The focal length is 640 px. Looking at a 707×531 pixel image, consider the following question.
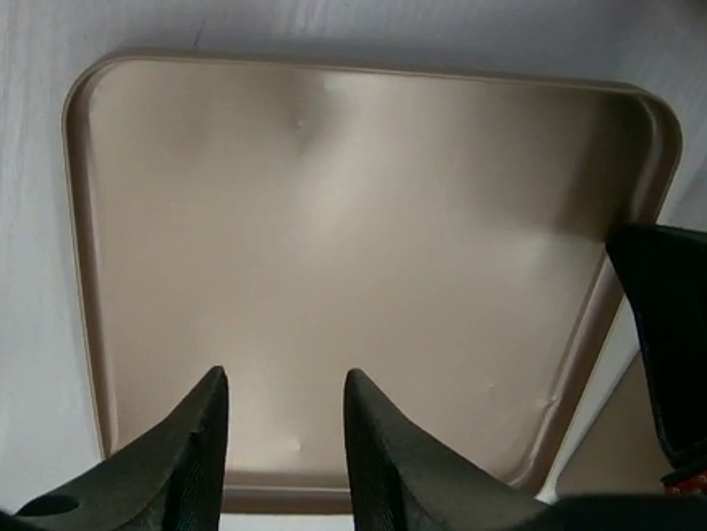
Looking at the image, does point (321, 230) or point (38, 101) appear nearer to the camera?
point (38, 101)

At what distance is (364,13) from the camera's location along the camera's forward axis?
0.199 m

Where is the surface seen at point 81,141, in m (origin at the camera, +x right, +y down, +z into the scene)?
(-0.085, -0.039, 0.194)

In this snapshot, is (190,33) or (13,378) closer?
(190,33)

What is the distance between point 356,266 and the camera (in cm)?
23.5

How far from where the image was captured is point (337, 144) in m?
0.211

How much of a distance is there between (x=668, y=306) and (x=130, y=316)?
0.179 metres

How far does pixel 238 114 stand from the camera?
0.660 ft

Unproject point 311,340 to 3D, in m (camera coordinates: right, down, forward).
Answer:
(-0.017, 0.030, 0.248)

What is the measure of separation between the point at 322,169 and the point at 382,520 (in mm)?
144

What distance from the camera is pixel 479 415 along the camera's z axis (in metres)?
0.282

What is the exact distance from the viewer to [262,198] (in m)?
0.215

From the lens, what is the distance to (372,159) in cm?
21.7

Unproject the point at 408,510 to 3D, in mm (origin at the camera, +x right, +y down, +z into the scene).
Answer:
(6, 28, 71)

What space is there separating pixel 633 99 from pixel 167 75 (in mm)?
153

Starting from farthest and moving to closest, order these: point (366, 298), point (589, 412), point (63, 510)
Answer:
point (589, 412), point (366, 298), point (63, 510)

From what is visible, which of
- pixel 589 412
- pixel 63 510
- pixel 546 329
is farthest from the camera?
pixel 589 412

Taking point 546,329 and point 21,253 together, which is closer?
point 21,253

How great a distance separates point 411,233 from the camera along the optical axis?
9.18 inches

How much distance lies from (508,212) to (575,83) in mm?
48

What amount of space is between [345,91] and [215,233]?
64mm

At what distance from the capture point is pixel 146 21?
0.608ft

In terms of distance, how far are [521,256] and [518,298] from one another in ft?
0.061
